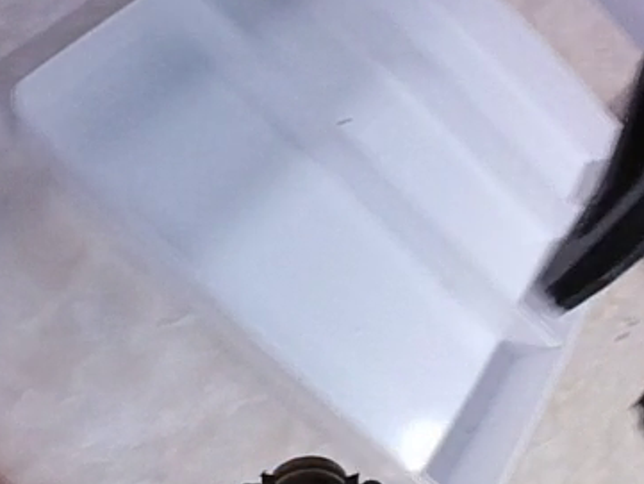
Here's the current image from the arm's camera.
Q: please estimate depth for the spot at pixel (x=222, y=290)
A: I'd say 11 inches.
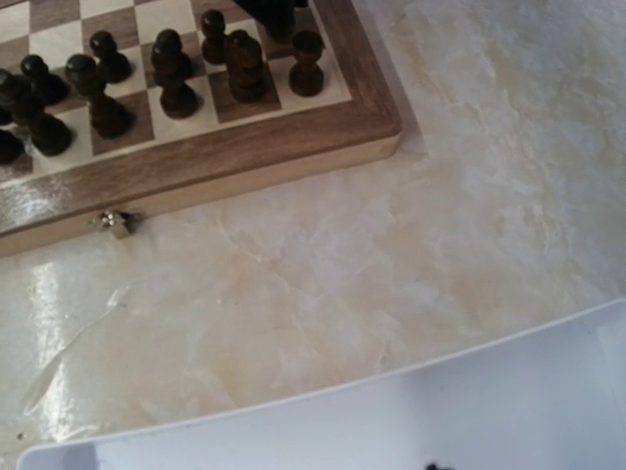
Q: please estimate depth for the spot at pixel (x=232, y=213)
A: I'd say 9 inches.
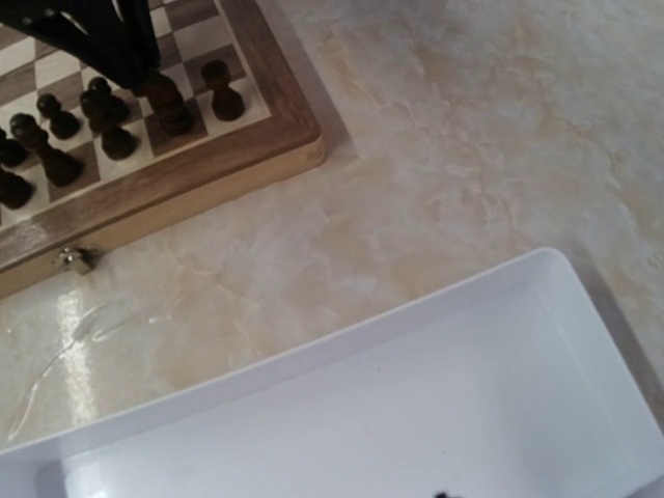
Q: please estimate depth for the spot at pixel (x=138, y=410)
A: I'd say 8 inches.
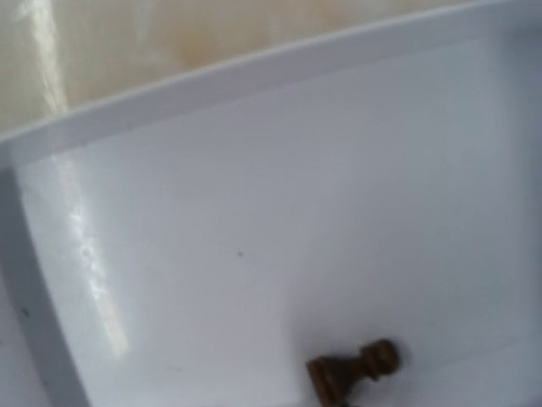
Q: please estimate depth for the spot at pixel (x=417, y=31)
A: I'd say 5 inches.
